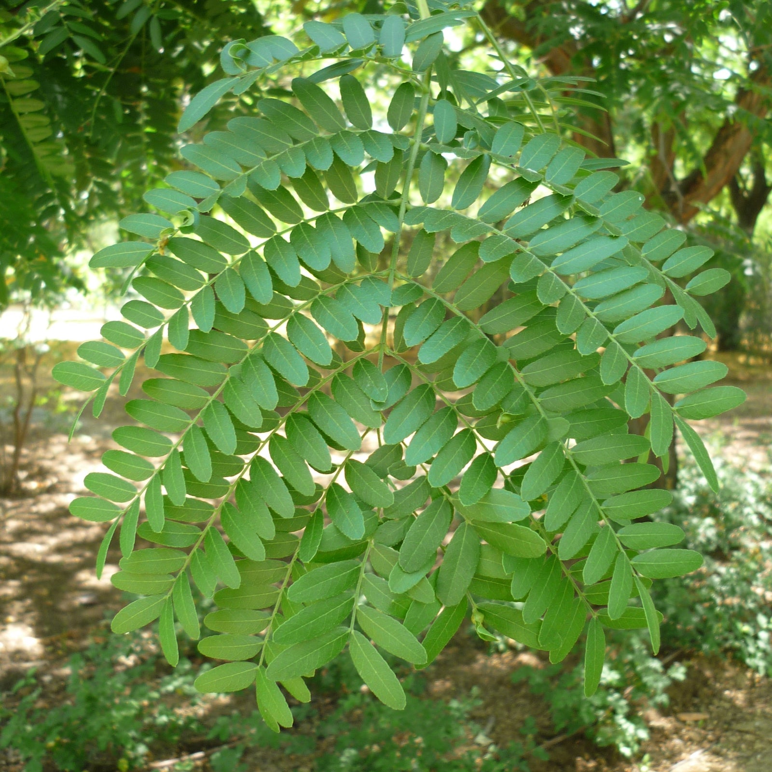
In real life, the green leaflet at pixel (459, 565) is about 1 inch long.
